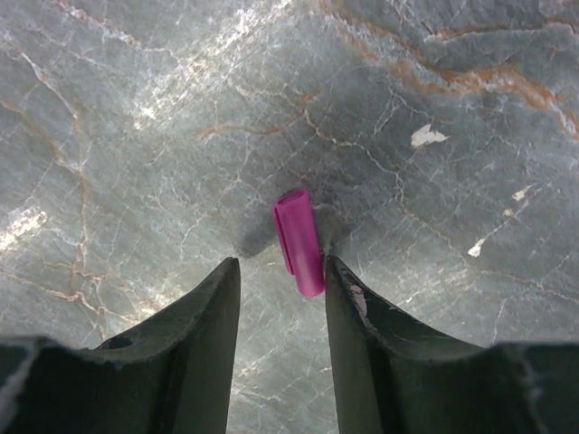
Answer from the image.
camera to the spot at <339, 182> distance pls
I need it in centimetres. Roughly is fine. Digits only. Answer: 14
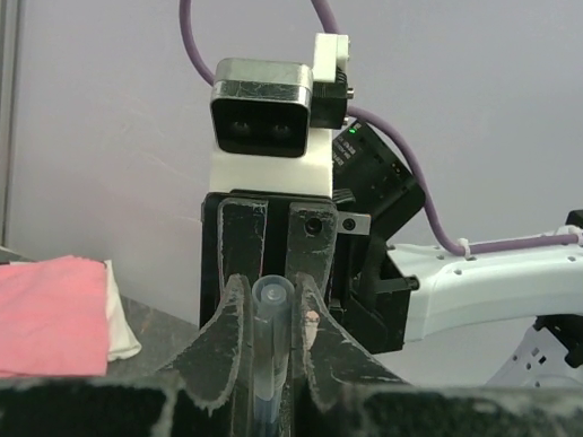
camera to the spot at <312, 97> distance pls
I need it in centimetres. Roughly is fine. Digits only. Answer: 21
